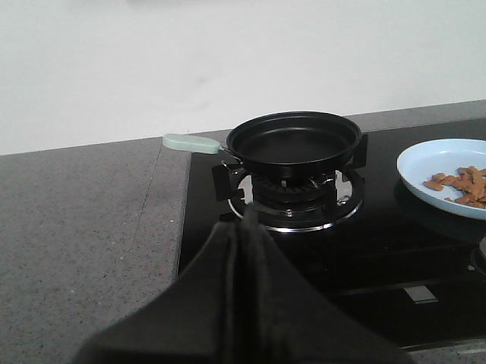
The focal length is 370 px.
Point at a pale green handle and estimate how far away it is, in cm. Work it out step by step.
Pixel: (179, 142)
Opposite edges: (163, 140), (220, 147)
Size in pixels = sqrt((220 - 163)^2 + (147 - 140)^2) = 57 px
Physical size ≈ 6.5 cm
Depth = focal length * physical size / size in pixels = 370 * 6.5 / 57 = 42.2 cm
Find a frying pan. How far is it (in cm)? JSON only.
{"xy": [294, 144], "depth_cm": 50.7}
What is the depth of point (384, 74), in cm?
72.5
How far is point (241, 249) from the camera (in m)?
0.109
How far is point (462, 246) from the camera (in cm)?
38.6
